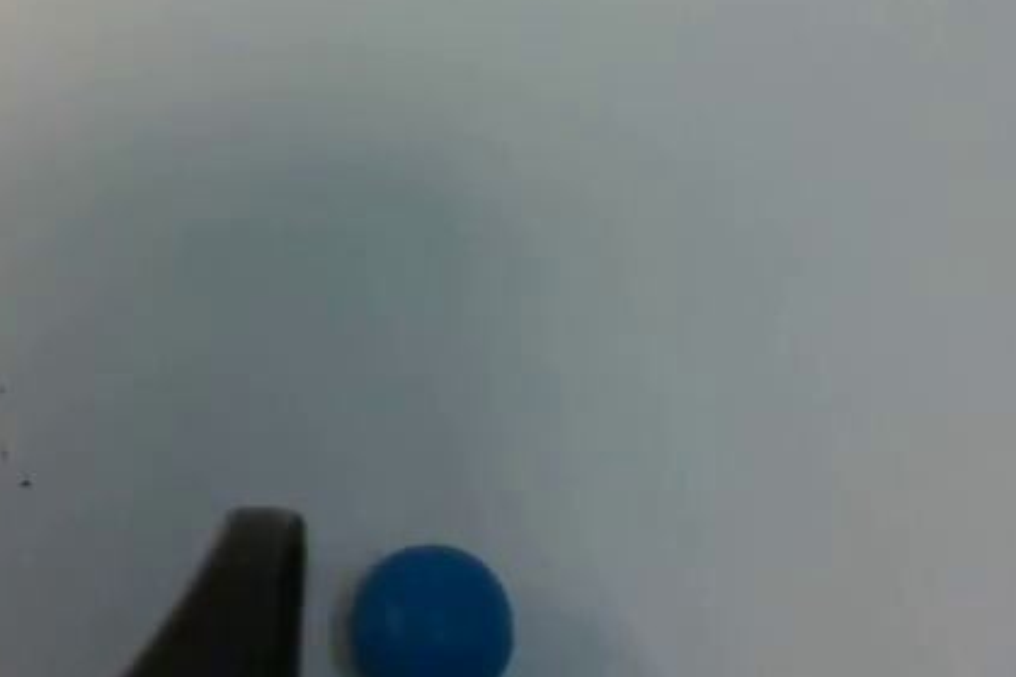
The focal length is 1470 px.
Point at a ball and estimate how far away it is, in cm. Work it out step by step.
Position in the image: (427, 624)
Edge pixels: (347, 629), (512, 629)
Apparent size = 512 - 347 = 165 px
Real size: about 4.4 cm
Depth = focal length * real size / apparent size = 1470 * 4.4 / 165 = 39.2 cm
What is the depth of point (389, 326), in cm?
47.2
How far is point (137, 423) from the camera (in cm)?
44.6
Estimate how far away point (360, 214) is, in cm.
49.5
